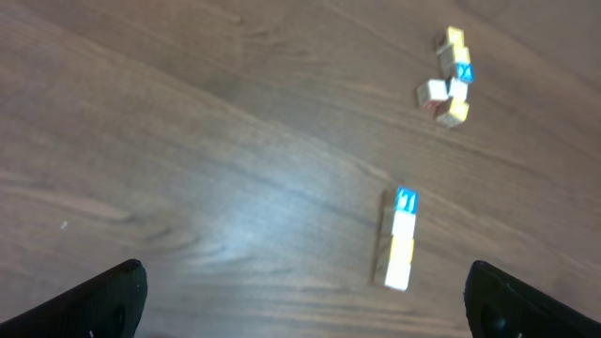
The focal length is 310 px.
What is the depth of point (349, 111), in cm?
42.9
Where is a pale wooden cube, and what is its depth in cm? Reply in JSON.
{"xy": [433, 95], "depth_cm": 44.4}
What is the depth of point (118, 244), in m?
0.307
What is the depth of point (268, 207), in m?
0.363
